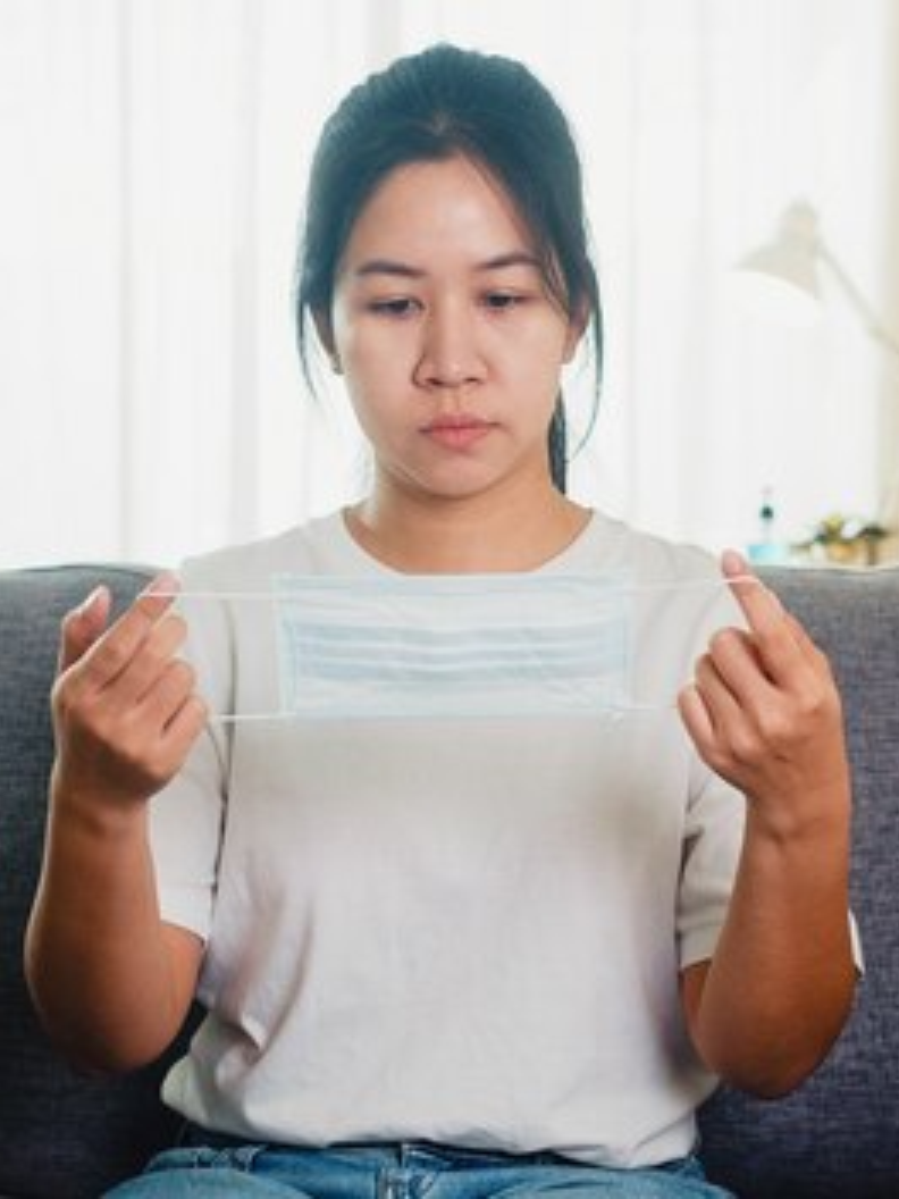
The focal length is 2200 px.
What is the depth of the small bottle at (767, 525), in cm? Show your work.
Endpoints: (762, 488), (782, 563)
Actual span: about 13.4 cm
Span in pixels = sqrt((782 - 762)^2 + (563 - 488)^2) = 78 px
Distance = focal length * actual span / span in pixels = 2200 * 13.4 / 78 = 377.9 cm
